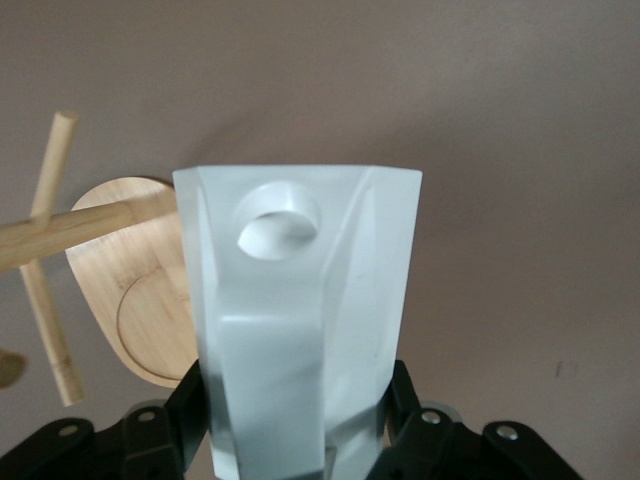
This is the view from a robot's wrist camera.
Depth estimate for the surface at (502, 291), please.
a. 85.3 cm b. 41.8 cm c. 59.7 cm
b
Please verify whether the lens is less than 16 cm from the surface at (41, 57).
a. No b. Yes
a
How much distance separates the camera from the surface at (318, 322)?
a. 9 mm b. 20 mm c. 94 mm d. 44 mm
c
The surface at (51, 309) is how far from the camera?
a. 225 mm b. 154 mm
a
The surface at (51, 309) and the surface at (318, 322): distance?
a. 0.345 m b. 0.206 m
b
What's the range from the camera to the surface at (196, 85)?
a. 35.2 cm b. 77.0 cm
a
